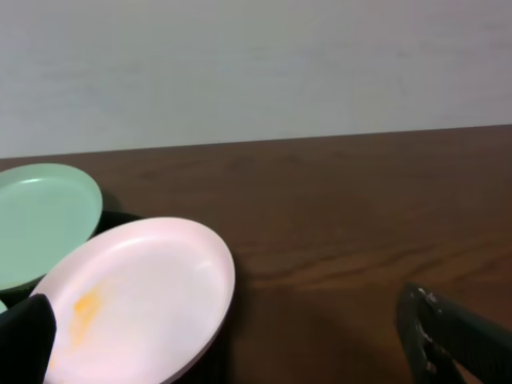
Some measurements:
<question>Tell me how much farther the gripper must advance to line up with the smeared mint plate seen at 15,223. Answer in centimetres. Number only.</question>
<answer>27.3</answer>
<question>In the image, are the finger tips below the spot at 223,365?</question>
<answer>no</answer>
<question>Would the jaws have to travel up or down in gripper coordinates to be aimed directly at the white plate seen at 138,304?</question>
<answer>down</answer>
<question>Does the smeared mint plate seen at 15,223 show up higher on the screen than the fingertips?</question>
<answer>yes</answer>
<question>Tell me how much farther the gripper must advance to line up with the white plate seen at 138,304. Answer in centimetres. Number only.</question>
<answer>16.1</answer>
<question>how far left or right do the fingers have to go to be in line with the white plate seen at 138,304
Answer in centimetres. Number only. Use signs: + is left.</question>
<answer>6.8</answer>
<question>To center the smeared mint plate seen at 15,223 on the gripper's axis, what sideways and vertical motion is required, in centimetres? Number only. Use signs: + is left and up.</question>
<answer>(23.2, -12.9)</answer>
